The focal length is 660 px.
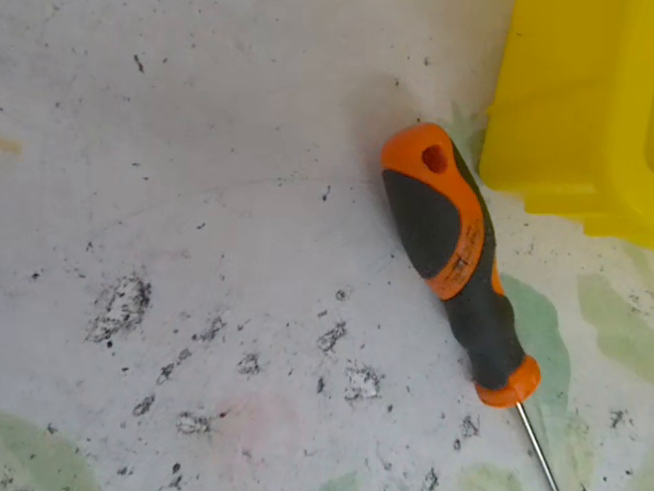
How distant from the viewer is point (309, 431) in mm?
195

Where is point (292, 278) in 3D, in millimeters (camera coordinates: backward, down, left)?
(-192, 8, 9)

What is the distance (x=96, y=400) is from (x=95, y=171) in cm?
5.4

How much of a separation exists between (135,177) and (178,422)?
0.061 metres

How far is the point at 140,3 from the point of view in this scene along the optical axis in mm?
178

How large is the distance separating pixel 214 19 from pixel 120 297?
0.074 metres

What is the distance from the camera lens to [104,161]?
0.177 metres

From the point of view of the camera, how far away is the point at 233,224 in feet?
0.613

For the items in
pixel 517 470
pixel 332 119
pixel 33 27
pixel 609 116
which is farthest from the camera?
pixel 517 470

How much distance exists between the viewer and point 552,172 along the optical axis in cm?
16.1

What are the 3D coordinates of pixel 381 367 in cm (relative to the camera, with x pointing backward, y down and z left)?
(-20.0, 3.2, -1.6)

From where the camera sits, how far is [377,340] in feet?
0.656

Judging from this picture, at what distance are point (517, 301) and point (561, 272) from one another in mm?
19

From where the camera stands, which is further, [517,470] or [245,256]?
[517,470]

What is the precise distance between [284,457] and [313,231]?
5.9 centimetres

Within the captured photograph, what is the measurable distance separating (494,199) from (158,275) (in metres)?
0.103

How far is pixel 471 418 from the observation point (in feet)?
0.686

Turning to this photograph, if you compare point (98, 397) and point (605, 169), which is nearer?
point (605, 169)

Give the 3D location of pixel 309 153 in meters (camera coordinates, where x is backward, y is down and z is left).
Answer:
(-0.192, -0.026, 0.005)

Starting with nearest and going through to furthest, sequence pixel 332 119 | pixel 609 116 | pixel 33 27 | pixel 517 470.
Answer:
pixel 609 116 → pixel 33 27 → pixel 332 119 → pixel 517 470

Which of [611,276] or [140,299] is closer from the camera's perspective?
[140,299]

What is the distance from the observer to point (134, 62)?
178 mm

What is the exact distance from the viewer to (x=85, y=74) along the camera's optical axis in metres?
0.175
